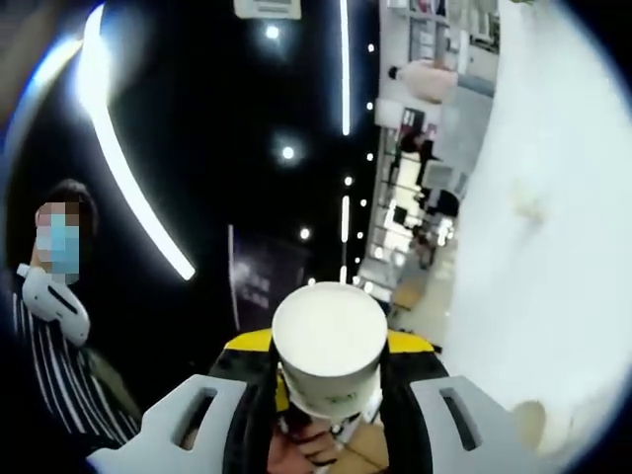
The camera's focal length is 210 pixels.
Q: In terms of distance to the camera, which is greater: the point at 423,245 or the white paper cup @ 331,360?
A: The point at 423,245.
Q: Is the point at 335,240 in excess of 800 cm from the lens? Answer yes or no.
A: No.
Q: Where along the depth axis is the point at 239,377, counting from the camera? Report lengths in cm.
A: 6 cm.
Q: The point at 409,245 and the point at 252,379: which of them is farther from the lens?
A: The point at 409,245.
Q: From the camera, how far is the point at 380,142? Report lengths in cm.
A: 508 cm.
Q: How far away does the point at 378,161 sit from the point where this was shot? Report lengths in cm.
A: 535 cm.
